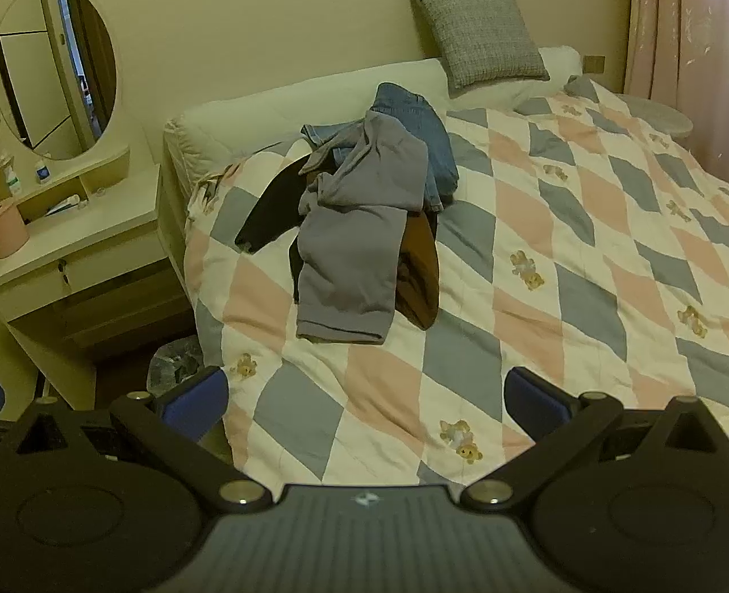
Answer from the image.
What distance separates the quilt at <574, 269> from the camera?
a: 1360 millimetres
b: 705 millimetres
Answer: b
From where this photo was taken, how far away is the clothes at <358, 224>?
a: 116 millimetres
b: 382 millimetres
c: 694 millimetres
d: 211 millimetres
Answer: c
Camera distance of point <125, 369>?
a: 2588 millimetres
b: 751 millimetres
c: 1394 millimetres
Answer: c
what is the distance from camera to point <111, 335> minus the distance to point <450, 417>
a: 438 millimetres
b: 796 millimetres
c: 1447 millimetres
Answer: b
